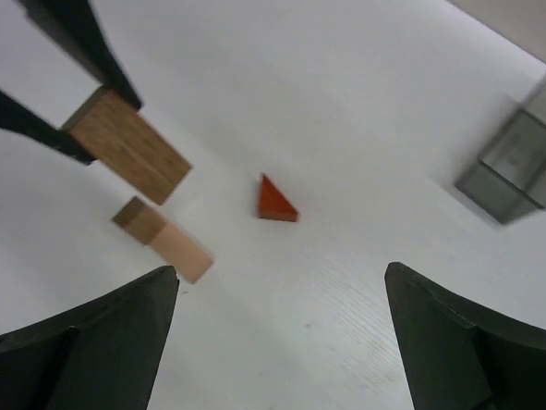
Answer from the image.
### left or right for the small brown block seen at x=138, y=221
Going by the photo, left.

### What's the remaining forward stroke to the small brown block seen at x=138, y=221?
Around 12.7 centimetres to go.

